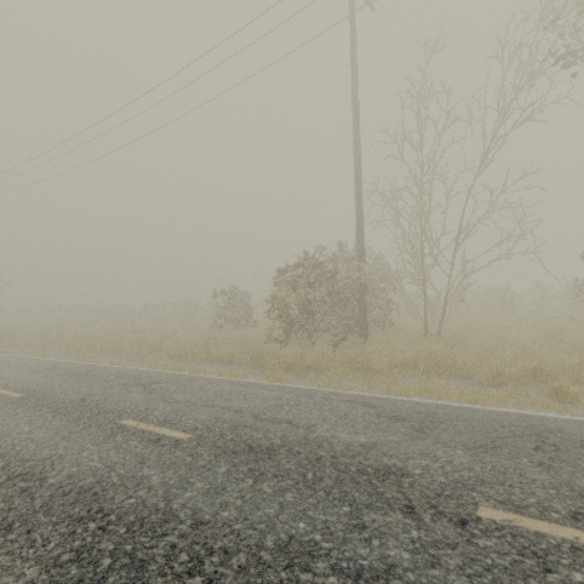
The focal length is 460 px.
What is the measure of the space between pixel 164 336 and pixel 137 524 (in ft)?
50.6

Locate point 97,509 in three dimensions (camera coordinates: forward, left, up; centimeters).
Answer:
(401, 180, -201)

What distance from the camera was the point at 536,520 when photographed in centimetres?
373

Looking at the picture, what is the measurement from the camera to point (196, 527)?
367 centimetres

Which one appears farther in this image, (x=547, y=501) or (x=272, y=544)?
(x=547, y=501)

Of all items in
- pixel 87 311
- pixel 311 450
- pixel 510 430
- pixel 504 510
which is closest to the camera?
pixel 504 510

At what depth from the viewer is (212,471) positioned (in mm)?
4755

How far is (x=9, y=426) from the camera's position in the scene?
665 centimetres

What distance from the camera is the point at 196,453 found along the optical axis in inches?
208

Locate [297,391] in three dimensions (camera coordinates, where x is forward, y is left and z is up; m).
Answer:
(8.62, -0.06, -1.89)

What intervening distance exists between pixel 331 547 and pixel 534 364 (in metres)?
7.82

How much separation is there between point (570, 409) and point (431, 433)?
314 cm

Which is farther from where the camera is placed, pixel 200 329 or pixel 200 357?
pixel 200 329

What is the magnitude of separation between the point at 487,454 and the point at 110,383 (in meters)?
7.70

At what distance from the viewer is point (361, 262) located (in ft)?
49.5

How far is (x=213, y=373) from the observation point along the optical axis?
11.1m

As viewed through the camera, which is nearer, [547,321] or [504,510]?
[504,510]

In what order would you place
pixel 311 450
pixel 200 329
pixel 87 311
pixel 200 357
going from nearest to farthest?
pixel 311 450 → pixel 200 357 → pixel 200 329 → pixel 87 311

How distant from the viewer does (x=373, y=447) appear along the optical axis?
5384 mm

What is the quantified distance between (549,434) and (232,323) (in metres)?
17.5

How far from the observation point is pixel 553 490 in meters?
4.25

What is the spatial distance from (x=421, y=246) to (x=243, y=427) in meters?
10.3
